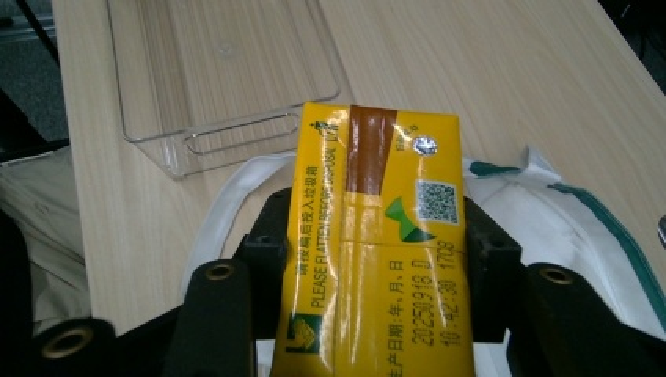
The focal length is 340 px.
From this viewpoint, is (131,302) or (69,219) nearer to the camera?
(131,302)

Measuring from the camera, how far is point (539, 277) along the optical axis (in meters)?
0.07

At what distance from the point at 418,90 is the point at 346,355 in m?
0.33

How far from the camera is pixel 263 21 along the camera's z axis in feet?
1.20

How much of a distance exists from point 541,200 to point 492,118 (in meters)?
0.11

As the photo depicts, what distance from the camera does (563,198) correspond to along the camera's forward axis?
0.26 metres

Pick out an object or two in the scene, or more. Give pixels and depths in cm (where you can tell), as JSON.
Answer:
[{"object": "yellow drink carton", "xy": [377, 236], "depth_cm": 7.8}, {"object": "clear plastic tray", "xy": [220, 71]}, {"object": "white cloth bag", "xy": [567, 236], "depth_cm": 26.6}]

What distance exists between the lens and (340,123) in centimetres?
8.7

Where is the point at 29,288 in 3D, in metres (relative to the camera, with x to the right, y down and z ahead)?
(-0.296, 0.098, 0.331)

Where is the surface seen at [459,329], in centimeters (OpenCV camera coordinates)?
(2.6, 2.9, 7.1)

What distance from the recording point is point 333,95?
341 mm

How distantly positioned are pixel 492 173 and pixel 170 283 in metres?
0.26

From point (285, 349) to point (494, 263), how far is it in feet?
0.15

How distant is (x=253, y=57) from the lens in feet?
1.14

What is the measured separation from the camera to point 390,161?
85 mm

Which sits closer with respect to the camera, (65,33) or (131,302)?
(131,302)

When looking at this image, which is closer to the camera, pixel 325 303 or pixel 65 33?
pixel 325 303

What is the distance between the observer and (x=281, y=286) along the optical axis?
7.5 cm
